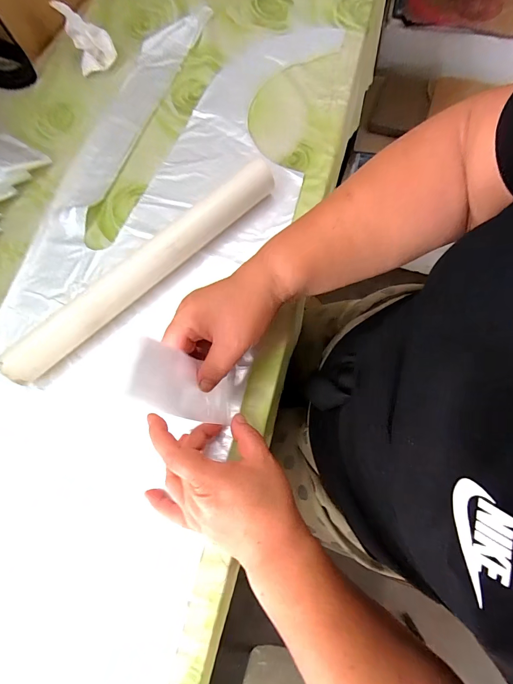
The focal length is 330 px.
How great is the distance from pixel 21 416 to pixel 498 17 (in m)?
1.416

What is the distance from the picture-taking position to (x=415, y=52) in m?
0.968

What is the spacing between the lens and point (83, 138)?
19.02 inches

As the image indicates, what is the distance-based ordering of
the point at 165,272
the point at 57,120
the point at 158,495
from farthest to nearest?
the point at 57,120
the point at 165,272
the point at 158,495

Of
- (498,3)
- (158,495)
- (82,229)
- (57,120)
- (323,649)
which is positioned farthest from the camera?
(498,3)

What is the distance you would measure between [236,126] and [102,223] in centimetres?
21.5

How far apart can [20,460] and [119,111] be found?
17.89 inches

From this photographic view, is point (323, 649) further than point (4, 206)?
No

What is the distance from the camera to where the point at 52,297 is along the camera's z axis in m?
0.414

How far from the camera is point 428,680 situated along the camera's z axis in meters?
0.190

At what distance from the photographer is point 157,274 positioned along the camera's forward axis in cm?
38.3

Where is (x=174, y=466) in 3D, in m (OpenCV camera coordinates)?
(-0.066, 0.105, 0.264)

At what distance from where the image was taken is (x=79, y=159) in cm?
47.3

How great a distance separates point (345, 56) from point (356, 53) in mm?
16

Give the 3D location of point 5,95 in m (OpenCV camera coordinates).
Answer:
(-0.338, -0.327, 0.523)

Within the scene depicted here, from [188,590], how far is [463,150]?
45.2 centimetres

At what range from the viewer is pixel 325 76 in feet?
1.627

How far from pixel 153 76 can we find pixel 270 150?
0.671 feet

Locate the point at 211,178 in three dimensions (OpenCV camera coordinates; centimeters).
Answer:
(-5.4, -19.9, 45.1)

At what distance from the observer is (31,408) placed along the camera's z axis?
37.4 centimetres

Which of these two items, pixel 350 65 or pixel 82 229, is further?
pixel 350 65

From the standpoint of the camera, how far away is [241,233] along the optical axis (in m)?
0.418

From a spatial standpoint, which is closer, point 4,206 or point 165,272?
point 165,272
